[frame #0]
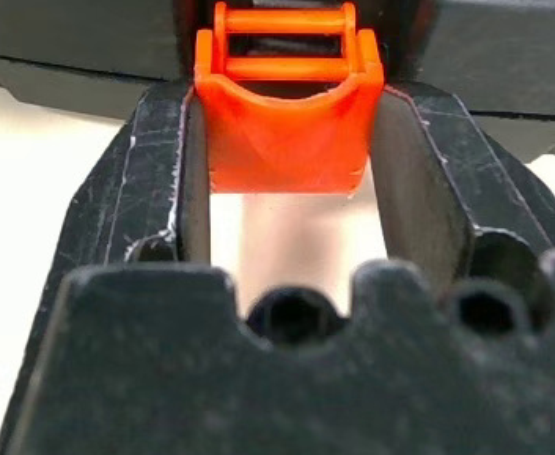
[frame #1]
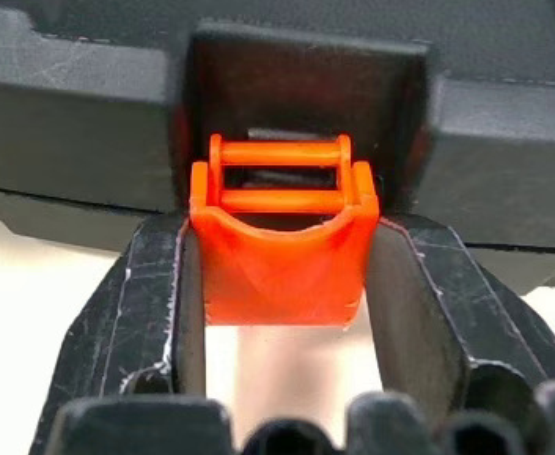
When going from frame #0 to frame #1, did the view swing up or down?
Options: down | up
up
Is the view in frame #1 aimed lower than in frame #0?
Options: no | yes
no
